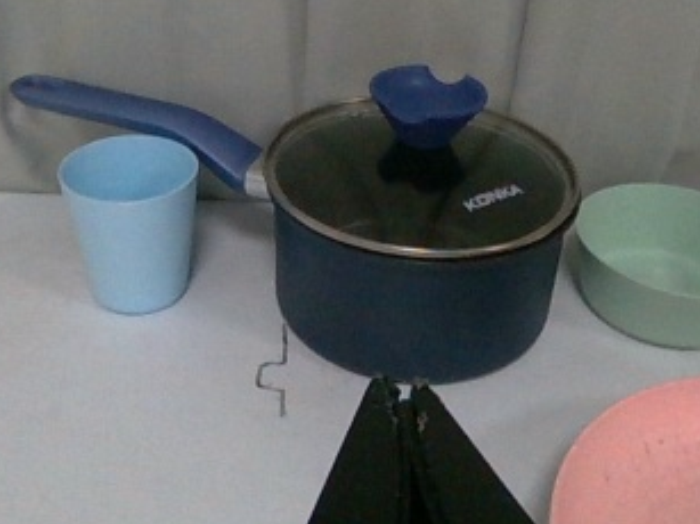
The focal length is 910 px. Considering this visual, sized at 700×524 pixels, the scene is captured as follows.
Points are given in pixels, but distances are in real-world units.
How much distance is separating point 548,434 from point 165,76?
0.993ft

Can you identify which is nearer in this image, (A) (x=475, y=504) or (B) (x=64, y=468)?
(A) (x=475, y=504)

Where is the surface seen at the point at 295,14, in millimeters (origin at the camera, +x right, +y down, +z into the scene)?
(-33, -147, 532)

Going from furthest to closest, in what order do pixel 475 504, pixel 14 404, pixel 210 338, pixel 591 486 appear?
pixel 210 338 → pixel 14 404 → pixel 591 486 → pixel 475 504

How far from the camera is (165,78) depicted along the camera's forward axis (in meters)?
0.55

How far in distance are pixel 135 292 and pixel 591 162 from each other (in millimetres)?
305

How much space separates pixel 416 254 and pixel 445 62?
0.17 metres

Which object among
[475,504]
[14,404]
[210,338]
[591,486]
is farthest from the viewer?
[210,338]

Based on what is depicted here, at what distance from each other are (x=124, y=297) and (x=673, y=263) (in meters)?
0.35

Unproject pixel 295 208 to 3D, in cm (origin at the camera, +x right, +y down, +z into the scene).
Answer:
(-2.8, -2.8, 46.2)

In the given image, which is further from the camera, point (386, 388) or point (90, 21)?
point (90, 21)

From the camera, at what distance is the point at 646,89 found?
565 millimetres

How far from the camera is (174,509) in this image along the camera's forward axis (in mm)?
419

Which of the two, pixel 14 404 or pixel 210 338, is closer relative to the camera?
pixel 14 404

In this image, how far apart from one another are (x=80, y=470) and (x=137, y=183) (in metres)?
0.18

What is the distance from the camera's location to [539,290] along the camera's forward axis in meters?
0.49

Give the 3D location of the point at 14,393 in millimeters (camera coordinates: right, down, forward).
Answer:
(-176, 69, 475)

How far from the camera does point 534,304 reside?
1.617 feet

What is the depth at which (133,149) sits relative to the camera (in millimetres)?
526

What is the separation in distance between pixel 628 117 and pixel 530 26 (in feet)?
0.31

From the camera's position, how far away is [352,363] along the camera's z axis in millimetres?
497

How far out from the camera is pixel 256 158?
530 millimetres

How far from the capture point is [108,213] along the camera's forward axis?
1.549ft
